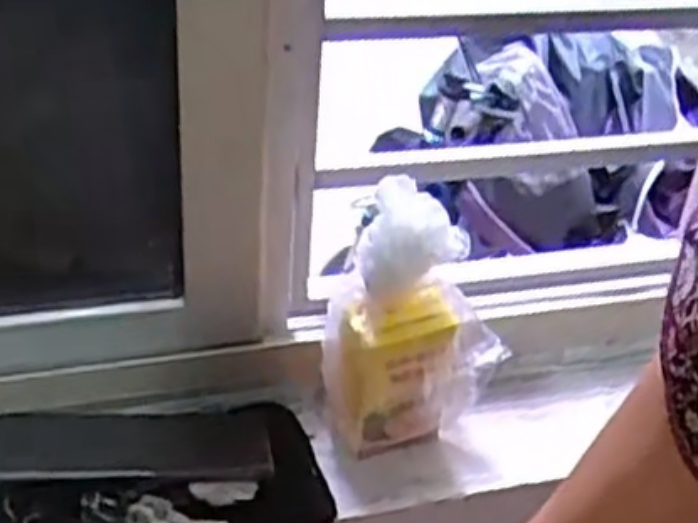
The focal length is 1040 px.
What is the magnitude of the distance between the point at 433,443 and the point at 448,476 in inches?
1.14

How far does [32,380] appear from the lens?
65.0 cm

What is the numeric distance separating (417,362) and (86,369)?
8.15 inches

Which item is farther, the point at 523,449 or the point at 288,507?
the point at 523,449

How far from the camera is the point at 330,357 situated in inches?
26.56

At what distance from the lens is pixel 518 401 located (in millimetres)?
751

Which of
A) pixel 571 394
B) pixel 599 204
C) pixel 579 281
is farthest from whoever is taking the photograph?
pixel 599 204

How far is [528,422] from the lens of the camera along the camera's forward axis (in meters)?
0.733

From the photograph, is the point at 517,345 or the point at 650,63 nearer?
the point at 517,345

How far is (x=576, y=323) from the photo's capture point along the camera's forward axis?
0.751 metres

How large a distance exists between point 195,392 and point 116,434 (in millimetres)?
57

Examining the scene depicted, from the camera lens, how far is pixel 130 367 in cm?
66.4

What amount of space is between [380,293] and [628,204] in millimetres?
1165

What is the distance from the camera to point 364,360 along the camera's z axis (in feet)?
2.064

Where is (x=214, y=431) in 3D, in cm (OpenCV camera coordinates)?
(-9.0, 11.4, 69.7)

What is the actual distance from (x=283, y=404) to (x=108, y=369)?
125 mm

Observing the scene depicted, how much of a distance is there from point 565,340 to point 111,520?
348 millimetres

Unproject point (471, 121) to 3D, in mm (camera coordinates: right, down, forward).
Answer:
(169, -192, 1435)

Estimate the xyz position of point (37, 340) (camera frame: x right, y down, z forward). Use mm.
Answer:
(-189, 49, 644)

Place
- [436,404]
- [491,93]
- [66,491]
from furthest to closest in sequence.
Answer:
[491,93], [436,404], [66,491]

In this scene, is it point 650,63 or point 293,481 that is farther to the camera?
point 650,63

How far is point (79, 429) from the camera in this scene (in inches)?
26.36

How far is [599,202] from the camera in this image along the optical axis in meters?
1.718
